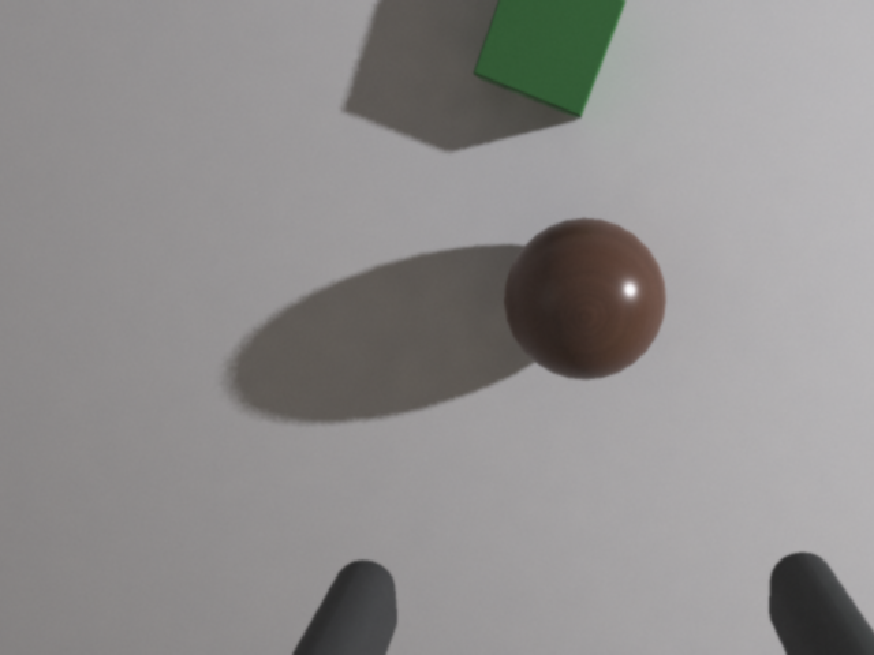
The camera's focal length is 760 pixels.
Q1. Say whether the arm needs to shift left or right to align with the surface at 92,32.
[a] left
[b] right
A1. [a] left

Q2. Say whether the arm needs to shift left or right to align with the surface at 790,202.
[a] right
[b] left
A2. [a] right

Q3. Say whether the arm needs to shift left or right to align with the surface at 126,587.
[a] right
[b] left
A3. [b] left

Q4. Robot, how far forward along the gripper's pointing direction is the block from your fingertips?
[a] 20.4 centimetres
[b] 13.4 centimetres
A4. [b] 13.4 centimetres

